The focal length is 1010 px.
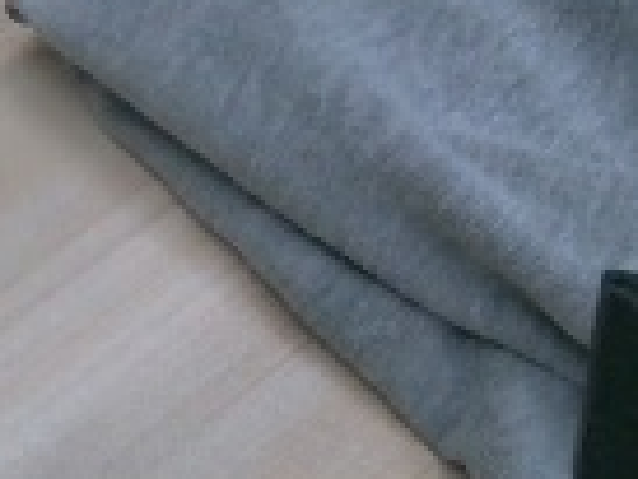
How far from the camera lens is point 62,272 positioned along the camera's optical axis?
0.501ft

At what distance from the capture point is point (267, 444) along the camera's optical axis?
0.148 m

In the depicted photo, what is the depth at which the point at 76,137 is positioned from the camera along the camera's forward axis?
0.548 ft

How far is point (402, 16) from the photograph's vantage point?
171mm

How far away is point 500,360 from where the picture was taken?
153mm

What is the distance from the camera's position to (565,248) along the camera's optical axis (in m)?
0.144

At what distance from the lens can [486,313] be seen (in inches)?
5.94

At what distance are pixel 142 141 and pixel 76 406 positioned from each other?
0.048m

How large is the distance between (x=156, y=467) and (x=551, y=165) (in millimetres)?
70

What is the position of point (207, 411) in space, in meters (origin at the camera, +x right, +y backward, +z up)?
(-0.017, -0.148, -0.025)

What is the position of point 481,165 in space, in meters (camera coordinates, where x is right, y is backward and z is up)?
(0.022, -0.152, 0.011)

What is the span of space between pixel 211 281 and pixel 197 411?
0.89 inches

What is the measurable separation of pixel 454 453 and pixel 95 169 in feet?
0.235

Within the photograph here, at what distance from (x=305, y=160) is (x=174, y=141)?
26 millimetres

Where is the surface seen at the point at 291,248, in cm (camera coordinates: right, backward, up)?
(-0.5, -15.9, -0.1)

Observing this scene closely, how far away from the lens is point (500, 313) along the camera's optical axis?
0.150 m

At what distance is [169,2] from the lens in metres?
0.160

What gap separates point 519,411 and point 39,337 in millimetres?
70
